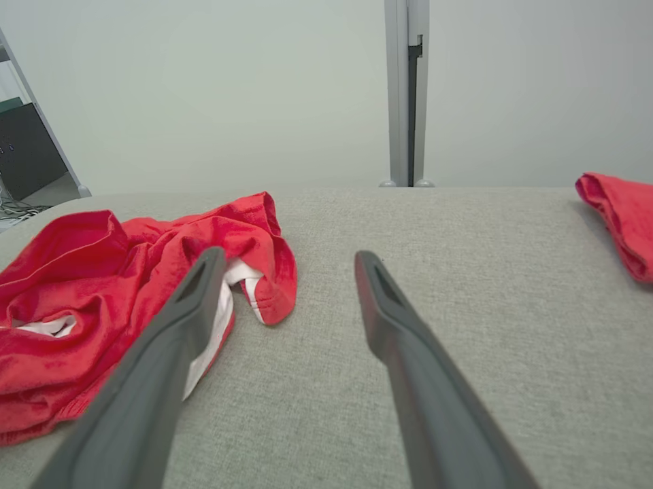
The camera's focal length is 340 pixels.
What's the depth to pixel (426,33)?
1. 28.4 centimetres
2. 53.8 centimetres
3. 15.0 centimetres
2
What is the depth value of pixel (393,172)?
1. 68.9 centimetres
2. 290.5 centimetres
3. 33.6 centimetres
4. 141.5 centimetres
1
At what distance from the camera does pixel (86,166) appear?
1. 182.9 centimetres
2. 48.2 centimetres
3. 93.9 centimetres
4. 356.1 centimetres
3
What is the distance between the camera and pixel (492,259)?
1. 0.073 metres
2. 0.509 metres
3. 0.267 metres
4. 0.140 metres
3
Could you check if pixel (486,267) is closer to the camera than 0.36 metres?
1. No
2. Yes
2
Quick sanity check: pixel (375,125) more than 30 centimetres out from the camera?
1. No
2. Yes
2
